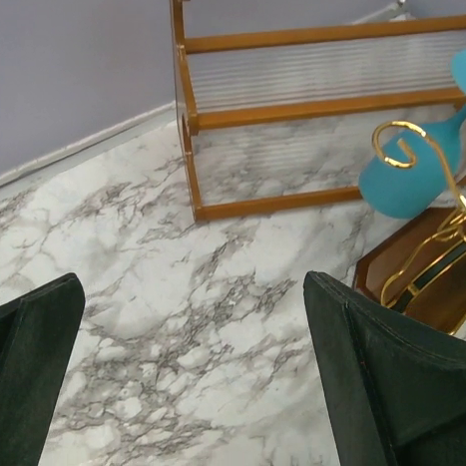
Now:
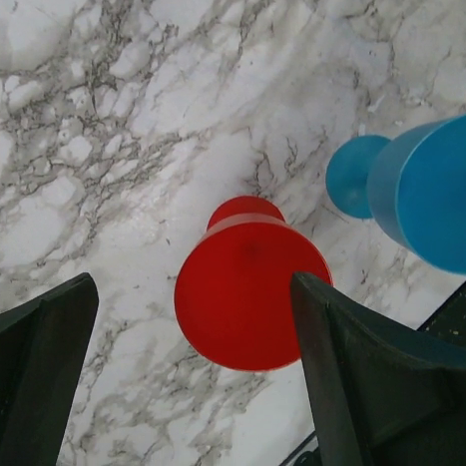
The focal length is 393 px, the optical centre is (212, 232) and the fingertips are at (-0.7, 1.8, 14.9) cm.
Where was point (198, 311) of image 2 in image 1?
out of view
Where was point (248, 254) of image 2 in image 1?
out of view
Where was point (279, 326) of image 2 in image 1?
out of view
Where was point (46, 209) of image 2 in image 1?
[81, 448]
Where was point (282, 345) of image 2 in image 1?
out of view
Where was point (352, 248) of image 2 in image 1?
out of view
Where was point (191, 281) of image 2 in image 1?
out of view
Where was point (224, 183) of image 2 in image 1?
out of view
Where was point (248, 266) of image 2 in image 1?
out of view
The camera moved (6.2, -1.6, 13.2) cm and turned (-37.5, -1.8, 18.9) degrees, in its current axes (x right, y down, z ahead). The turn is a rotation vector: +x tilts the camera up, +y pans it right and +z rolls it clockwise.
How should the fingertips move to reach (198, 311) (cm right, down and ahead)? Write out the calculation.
In image 1: out of view, so can't triangulate
Depth: about 20.9 cm
Right of the camera = (x - centre x) * depth / focal length = (198 - 212) * 20.9 / 393 = -0.7 cm
Down from the camera = (y - centre y) * depth / focal length = (311 - 232) * 20.9 / 393 = 4.2 cm
Offset = (right, down, depth) - fingertips = (-0.7, 4.2, 20.9) - (-0.7, 1.8, 14.9) = (0.0, 2.4, 6.0) cm
If I closed now, would that point be between the fingertips? no
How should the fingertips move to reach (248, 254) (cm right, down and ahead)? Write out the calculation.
In image 1: out of view, so can't triangulate
Depth: about 20.2 cm
Right of the camera = (x - centre x) * depth / focal length = (248 - 212) * 20.2 / 393 = 1.9 cm
Down from the camera = (y - centre y) * depth / focal length = (254 - 232) * 20.2 / 393 = 1.1 cm
Offset = (right, down, depth) - fingertips = (1.9, 1.1, 20.2) - (-0.7, 1.8, 14.9) = (2.6, -0.7, 5.3) cm
If I closed now, would that point be between the fingertips? no
